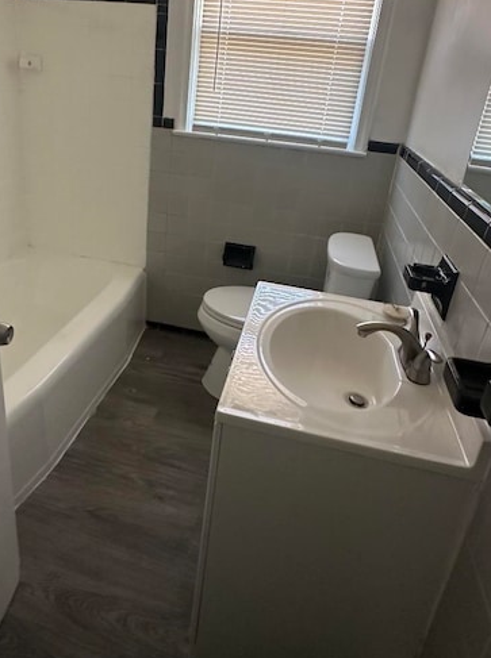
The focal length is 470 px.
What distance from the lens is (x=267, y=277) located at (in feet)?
7.74

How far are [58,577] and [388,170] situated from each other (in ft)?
6.28

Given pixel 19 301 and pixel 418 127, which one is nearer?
pixel 418 127

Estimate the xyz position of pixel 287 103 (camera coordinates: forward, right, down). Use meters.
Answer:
(2.00, 0.19, -1.03)

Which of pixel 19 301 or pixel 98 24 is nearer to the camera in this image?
pixel 98 24

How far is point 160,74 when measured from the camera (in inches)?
76.7

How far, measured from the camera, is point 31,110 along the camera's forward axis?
2118 millimetres

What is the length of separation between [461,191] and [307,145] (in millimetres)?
1038

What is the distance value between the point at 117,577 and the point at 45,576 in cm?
20

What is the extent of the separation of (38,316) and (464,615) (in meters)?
2.03

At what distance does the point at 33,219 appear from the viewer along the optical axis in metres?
2.43

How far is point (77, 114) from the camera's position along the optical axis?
2095 mm

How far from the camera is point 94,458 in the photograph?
70.9 inches

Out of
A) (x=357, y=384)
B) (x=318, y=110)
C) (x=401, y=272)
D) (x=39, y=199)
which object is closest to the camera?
(x=357, y=384)

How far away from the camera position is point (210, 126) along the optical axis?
2.07 m

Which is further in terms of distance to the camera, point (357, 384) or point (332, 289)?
point (332, 289)

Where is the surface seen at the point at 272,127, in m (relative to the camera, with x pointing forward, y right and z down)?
(2.05, 0.12, -0.94)

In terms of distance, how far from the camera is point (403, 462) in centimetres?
91

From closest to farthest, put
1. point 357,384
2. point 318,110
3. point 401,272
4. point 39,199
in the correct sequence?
1. point 357,384
2. point 401,272
3. point 318,110
4. point 39,199

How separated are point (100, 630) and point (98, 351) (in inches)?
36.5

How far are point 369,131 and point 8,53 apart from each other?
67.4 inches

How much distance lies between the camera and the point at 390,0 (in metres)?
1.73

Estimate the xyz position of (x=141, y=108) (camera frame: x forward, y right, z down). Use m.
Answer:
(2.04, -0.50, -1.05)
